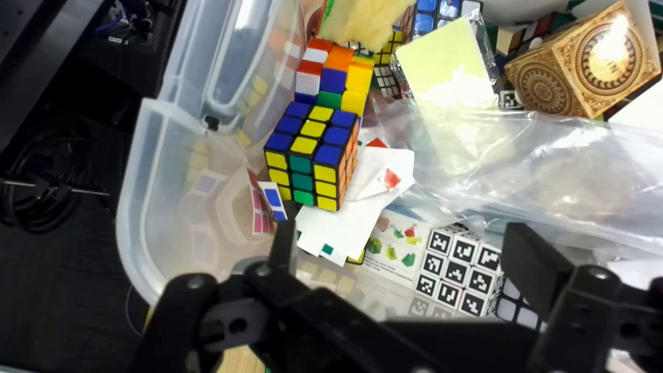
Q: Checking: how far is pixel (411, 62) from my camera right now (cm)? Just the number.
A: 32.0
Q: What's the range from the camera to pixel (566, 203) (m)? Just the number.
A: 0.285
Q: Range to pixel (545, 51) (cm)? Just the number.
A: 26.6
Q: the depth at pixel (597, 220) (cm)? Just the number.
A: 27.3
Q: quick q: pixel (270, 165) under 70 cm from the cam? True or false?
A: true
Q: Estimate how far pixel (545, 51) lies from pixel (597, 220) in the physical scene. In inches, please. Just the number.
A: 5.0
